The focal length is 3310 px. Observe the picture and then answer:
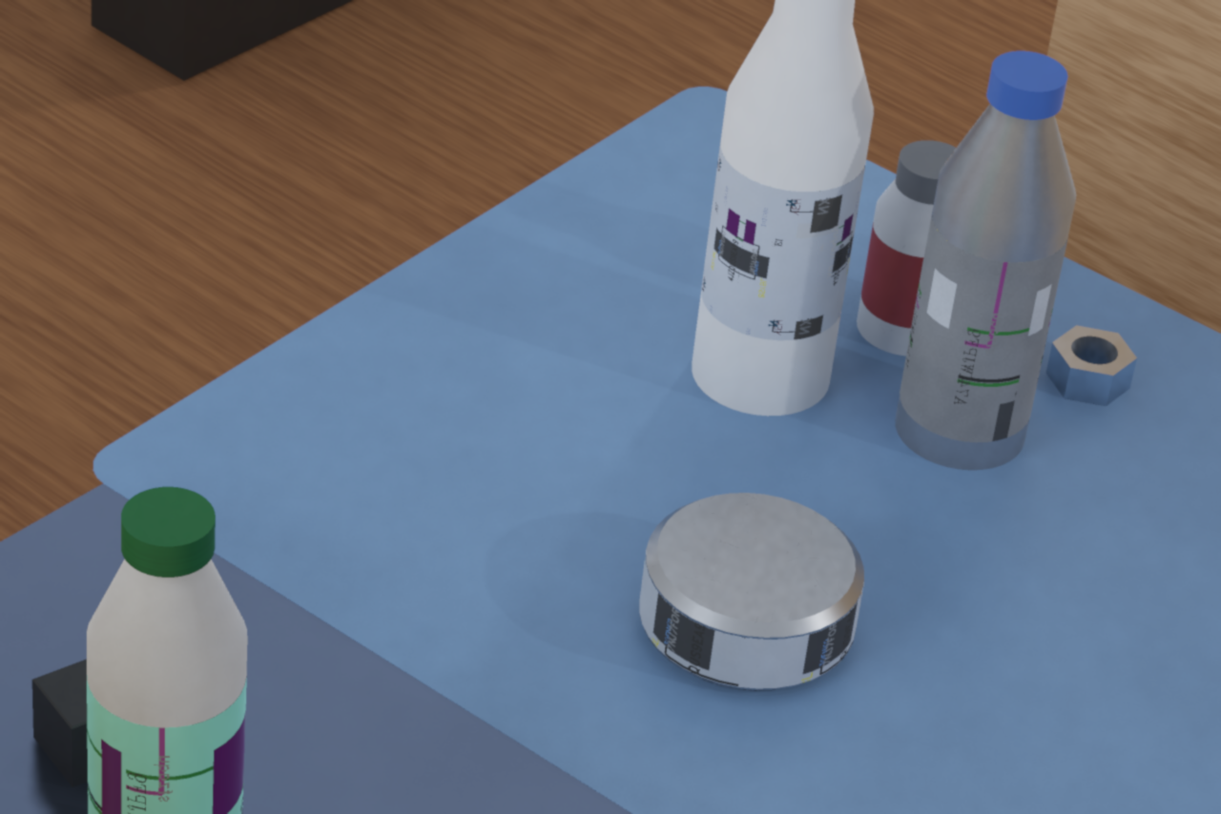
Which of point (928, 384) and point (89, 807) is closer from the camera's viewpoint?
point (89, 807)

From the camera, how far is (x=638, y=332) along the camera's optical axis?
1443mm

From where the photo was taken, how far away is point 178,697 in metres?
1.071

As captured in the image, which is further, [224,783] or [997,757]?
[997,757]

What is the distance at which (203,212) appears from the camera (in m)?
2.651

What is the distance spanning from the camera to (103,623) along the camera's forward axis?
1.073 metres

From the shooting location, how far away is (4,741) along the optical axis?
1.209m

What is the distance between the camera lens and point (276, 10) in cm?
284.6

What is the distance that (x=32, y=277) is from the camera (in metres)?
2.560

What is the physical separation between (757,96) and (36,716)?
0.377 meters

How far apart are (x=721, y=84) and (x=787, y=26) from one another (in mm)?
1571

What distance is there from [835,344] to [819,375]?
0.59 inches

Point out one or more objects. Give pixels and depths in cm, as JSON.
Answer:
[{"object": "can", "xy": [751, 591], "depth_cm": 125.8}]

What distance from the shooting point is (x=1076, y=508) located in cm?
137.2

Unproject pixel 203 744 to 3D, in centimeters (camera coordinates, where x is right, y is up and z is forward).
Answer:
(-13.4, -11.1, 108.8)

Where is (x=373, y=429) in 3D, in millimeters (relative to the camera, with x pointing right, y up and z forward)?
(-98, -9, 1372)

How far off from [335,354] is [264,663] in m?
0.198
